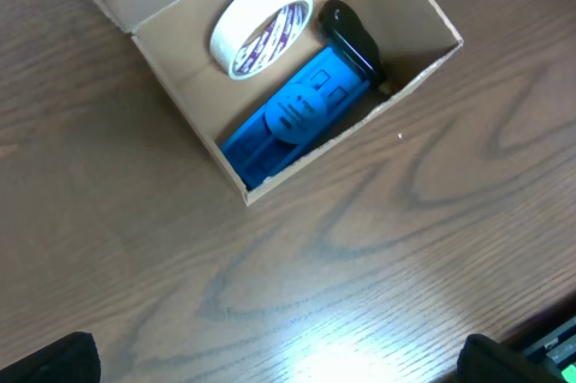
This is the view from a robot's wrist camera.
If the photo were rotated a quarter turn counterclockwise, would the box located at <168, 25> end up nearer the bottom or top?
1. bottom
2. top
1.
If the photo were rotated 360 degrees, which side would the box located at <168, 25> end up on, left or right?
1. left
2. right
1.
